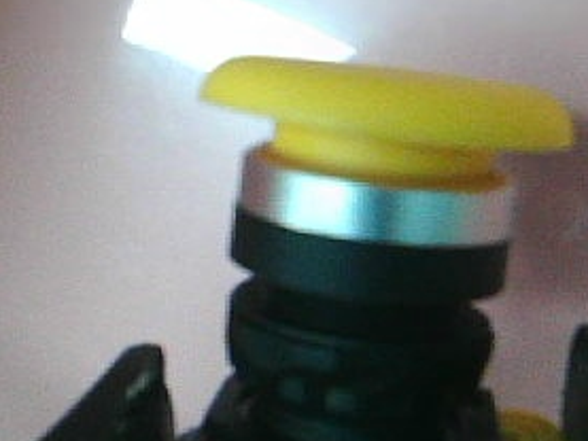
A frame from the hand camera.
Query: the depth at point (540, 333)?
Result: Close to 6.8 inches.
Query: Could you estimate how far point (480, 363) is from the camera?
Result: 4.1 inches or so.
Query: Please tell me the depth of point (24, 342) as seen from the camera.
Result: Around 7.2 inches.
